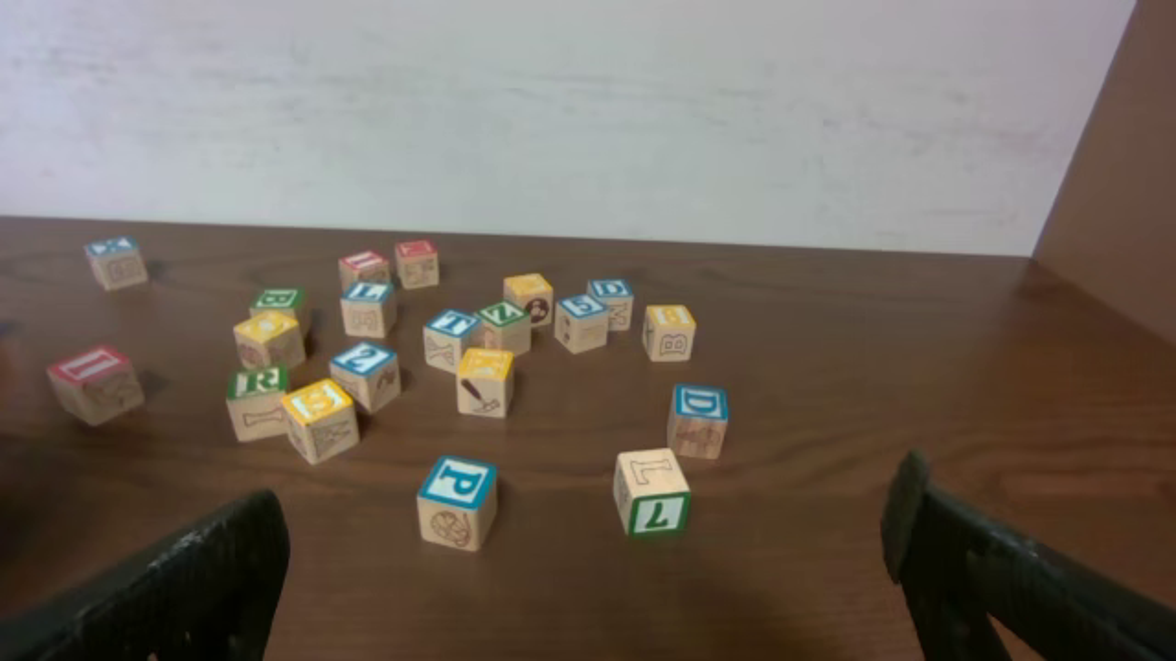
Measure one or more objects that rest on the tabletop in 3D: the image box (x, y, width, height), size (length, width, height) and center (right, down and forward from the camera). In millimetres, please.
1. wooden alphabet block: [417, 457, 81, 94]; [32, 29, 32]; [-60, 86, 288] mm
2. wooden alphabet block: [614, 448, 77, 88]; [33, 27, 32]; [31, 84, 303] mm

